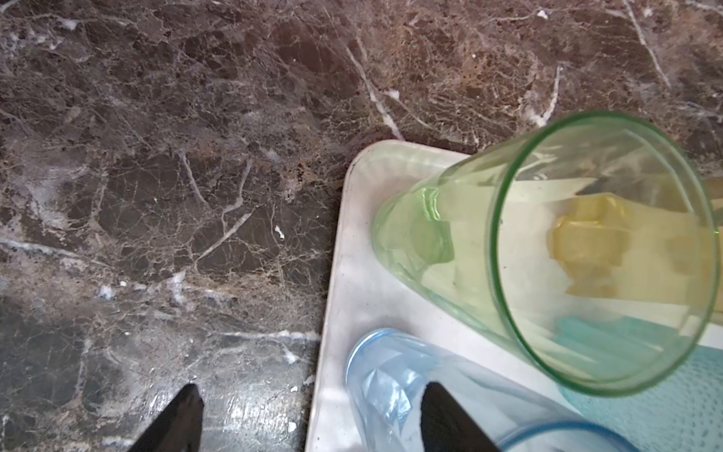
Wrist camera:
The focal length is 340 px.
Checking: how far is pixel (328,6) from my camera right now? Give it in centimetres. Return JSON.
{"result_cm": 23.8}
Depth-wise, how much farther is pixel (705,421) than pixel (588,311)? Give it in centimetres. Return JSON.
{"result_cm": 4.1}
Pixel (525,16) or pixel (624,270): which one is nearer the camera? Return JSON.
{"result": "pixel (624,270)"}
Distance of pixel (208,96) from the lens? Give it in centimetres. Return JSON.
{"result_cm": 21.4}
